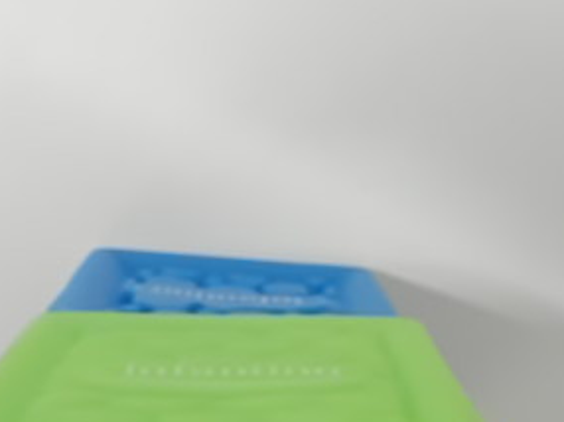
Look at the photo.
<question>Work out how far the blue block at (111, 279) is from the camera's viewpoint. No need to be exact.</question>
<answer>167 millimeters</answer>
